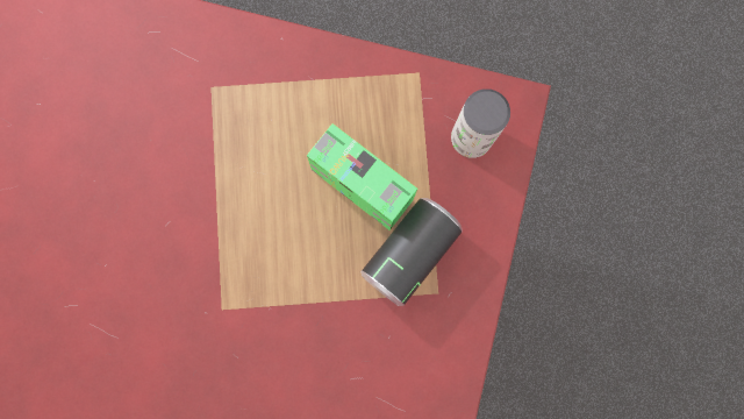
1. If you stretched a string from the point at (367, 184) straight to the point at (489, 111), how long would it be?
16.1 cm.
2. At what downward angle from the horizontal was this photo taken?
82°.
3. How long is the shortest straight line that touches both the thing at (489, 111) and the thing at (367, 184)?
8.4 cm.
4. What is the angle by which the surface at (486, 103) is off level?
0°.
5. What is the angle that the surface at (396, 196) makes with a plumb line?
90°.
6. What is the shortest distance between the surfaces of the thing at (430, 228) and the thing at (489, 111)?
7.8 cm.
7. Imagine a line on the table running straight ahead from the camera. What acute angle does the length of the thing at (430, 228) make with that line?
34°.
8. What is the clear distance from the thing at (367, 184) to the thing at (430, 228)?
0.5 cm.
